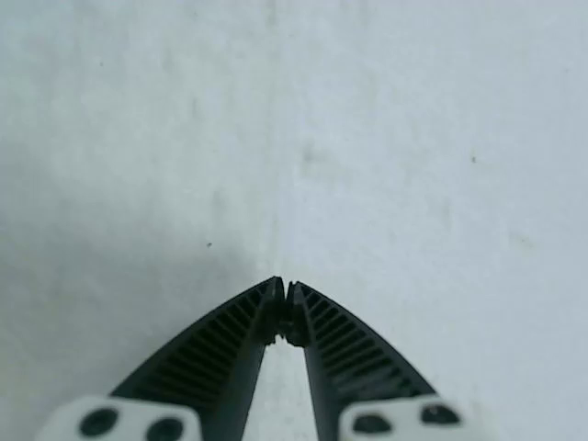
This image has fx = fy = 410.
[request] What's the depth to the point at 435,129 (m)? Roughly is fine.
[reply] Roughly 0.19m.
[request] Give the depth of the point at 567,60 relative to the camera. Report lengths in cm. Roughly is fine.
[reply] 22cm from the camera.
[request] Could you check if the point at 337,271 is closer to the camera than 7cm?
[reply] no
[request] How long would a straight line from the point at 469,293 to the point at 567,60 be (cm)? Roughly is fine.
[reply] Roughly 14cm in a straight line.
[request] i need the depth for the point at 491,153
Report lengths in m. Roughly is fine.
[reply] Somewhere near 0.20m.
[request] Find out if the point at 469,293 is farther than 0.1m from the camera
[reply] yes
